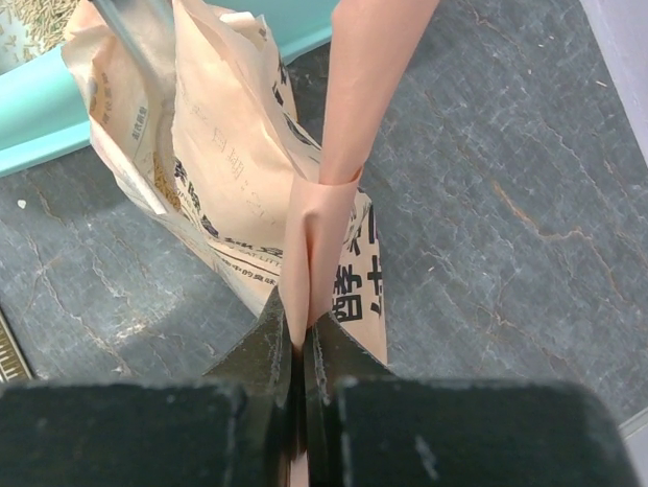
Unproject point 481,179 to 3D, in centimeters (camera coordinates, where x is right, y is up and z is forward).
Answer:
(15.2, 6.2, 44.1)

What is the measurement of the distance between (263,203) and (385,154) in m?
0.303

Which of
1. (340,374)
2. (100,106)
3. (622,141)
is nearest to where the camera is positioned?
(340,374)

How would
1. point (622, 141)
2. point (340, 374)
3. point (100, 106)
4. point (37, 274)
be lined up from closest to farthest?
point (340, 374), point (100, 106), point (37, 274), point (622, 141)

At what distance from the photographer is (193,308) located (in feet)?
1.273

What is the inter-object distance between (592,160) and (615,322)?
0.170m

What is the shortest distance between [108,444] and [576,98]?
53.1 centimetres

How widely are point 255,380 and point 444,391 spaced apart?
0.157ft

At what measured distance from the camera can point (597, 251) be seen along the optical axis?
0.471 m

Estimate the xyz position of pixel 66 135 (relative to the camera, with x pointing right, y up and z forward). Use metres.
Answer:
(-0.162, 0.068, 0.273)

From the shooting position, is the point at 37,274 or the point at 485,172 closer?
the point at 37,274

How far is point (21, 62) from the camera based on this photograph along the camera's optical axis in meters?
0.348

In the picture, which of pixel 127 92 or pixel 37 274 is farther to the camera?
pixel 37 274

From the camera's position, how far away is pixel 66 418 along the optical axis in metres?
0.032

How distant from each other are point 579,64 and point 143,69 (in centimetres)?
43.8

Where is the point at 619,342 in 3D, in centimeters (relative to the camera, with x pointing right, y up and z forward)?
(30.9, -10.4, 48.1)

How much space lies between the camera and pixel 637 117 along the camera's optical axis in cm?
47.3

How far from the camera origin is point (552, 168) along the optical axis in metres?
0.457

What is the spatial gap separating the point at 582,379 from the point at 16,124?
1.779 feet

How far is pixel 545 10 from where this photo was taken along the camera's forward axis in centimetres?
45.0

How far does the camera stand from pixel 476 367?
44.7 cm

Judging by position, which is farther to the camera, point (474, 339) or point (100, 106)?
point (474, 339)

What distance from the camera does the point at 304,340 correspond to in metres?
0.098
